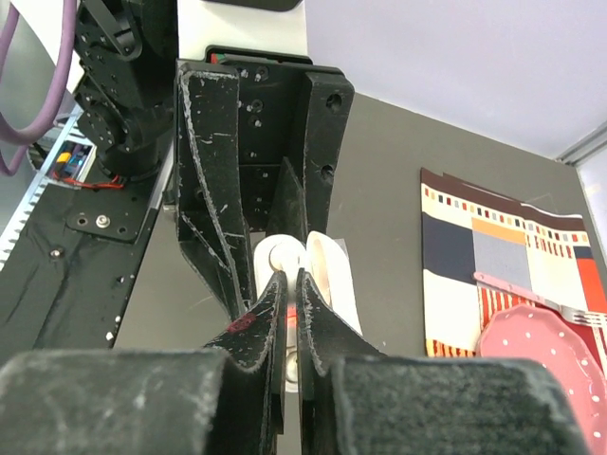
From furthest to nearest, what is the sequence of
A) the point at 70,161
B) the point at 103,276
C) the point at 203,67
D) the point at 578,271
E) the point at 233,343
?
1. the point at 578,271
2. the point at 70,161
3. the point at 103,276
4. the point at 203,67
5. the point at 233,343

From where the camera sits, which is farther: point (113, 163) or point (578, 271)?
point (578, 271)

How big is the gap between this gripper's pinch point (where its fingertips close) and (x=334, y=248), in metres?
0.021

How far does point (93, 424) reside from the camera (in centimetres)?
3.0

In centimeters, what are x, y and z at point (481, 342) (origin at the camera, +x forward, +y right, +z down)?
(45.3, 21.8, 13.8)

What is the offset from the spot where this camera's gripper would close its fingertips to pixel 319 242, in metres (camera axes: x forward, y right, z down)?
(0.006, 0.010, -0.015)

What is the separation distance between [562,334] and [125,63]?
1.953 feet

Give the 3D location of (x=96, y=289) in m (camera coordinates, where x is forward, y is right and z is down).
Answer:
(0.364, -0.204, 0.058)

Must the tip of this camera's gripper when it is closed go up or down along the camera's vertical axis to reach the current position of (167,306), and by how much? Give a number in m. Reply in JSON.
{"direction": "down", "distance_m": 0.058}

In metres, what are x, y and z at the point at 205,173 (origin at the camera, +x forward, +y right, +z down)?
(0.152, -0.040, -0.023)

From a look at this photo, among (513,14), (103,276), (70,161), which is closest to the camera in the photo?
(103,276)

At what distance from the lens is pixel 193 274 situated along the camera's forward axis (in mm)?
403

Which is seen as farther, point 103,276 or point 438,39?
point 438,39

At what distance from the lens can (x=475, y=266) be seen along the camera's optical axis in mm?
528

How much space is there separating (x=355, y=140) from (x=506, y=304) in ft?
1.053

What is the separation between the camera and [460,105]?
683 millimetres

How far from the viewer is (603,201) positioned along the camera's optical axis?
68.0 cm

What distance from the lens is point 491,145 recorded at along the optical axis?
2.207ft

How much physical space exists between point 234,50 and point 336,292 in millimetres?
109

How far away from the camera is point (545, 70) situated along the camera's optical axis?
1.987 ft

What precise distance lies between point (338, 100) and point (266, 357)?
125 millimetres

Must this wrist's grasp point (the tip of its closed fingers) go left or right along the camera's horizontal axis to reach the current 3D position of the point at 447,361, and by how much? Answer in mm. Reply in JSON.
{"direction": "right", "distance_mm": 17}

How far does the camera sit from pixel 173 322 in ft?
1.230

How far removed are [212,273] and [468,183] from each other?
0.534 m

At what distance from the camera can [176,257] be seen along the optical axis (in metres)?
0.406

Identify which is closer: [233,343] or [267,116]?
[233,343]
